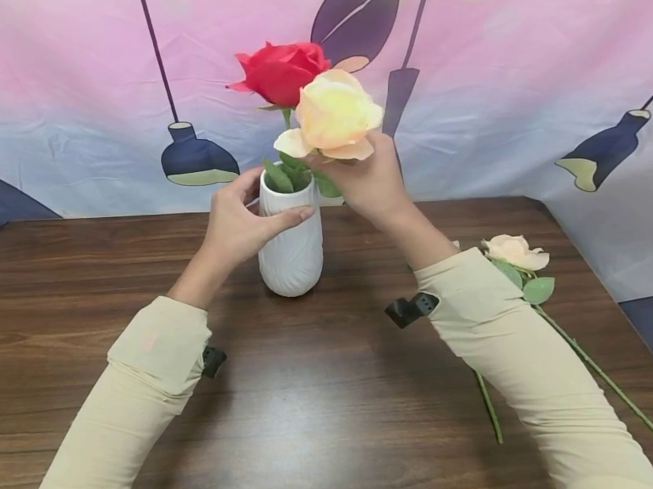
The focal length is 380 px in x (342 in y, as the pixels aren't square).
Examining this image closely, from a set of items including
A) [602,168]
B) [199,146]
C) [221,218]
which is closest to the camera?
[221,218]

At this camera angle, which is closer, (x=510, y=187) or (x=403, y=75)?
(x=403, y=75)

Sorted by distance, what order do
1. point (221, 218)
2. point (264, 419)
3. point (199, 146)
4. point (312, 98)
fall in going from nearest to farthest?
point (312, 98) → point (221, 218) → point (264, 419) → point (199, 146)

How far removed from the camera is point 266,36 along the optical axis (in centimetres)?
38.6

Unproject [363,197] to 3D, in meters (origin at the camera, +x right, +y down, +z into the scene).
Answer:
(0.033, -0.047, 0.341)

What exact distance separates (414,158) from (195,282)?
0.41 metres

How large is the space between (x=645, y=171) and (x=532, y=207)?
0.720 ft

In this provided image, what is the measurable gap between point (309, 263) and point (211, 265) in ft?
0.51

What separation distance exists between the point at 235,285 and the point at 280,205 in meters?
0.24

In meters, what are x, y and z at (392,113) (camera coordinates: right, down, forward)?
(0.094, -0.209, 0.543)

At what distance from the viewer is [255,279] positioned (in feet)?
1.92

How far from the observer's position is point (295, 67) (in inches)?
11.68

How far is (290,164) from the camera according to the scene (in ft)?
1.24

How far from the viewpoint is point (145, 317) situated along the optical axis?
0.33m

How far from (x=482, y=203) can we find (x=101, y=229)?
714 mm

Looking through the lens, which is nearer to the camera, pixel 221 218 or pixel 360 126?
pixel 360 126

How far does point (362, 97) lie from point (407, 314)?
233 millimetres

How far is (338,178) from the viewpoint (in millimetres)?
347

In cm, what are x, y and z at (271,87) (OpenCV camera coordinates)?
(-4.7, -15.1, 31.8)

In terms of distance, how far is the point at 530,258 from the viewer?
59.7 cm

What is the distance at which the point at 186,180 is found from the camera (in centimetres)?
57.8

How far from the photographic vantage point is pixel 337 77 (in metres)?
0.29

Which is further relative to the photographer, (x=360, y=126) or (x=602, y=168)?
(x=602, y=168)
